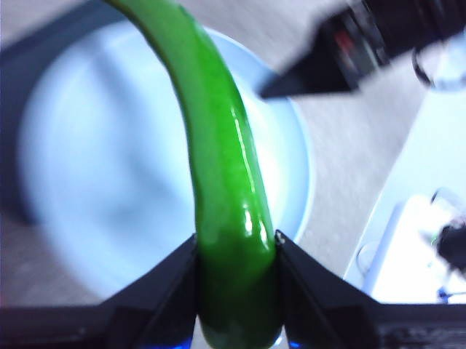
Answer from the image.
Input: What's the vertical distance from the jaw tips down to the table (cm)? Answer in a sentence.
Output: The drop is 20.7 cm.
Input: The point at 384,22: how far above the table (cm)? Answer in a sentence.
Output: It's 19.5 cm up.
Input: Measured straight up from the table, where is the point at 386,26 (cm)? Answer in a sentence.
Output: Its height is 19.4 cm.
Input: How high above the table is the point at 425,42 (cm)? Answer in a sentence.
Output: It's 19.9 cm up.
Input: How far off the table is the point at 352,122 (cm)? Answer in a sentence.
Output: It's 0.0 cm up.
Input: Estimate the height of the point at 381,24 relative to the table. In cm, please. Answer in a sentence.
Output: Its height is 19.3 cm.
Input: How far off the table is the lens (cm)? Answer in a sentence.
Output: It's 33.3 cm up.
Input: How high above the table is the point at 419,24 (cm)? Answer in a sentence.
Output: Its height is 20.6 cm.
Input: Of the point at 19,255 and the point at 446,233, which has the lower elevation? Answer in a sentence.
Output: It's the point at 19,255.
